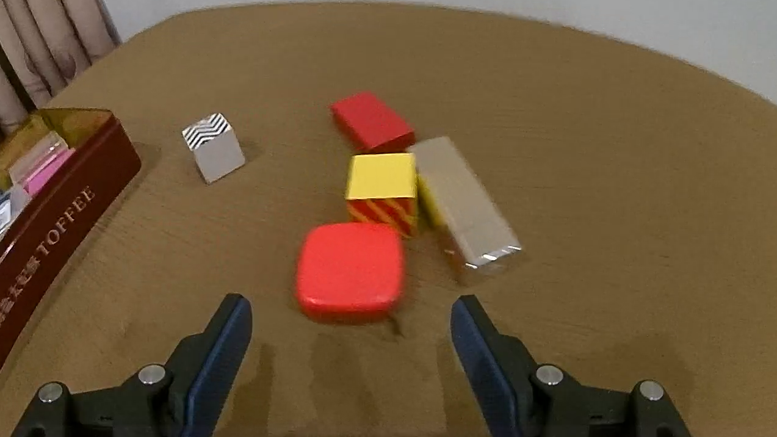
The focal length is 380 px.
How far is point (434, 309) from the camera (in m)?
0.153
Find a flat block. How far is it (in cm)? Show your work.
Position in the image: (372, 121)
Opposite edges: (348, 141), (393, 110)
Size in pixels = √((393 - 348)² + (141 - 110)²) = 55 px
Physical size ≈ 3.5 cm
Depth = focal length × physical size / size in pixels = 380 × 3.5 / 55 = 24.2 cm
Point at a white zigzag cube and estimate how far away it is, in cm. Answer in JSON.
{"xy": [213, 146], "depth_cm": 22.1}
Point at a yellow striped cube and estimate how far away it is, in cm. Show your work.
Position in the image: (383, 191)
Opposite edges: (345, 195), (417, 194)
Size in pixels = √((417 - 345)² + (195 - 194)²) = 72 px
Physical size ≈ 3.2 cm
Depth = focal length × physical size / size in pixels = 380 × 3.2 / 72 = 16.9 cm
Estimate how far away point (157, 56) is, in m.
0.438
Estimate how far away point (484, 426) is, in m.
0.114
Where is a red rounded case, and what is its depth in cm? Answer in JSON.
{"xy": [349, 268], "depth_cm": 15.8}
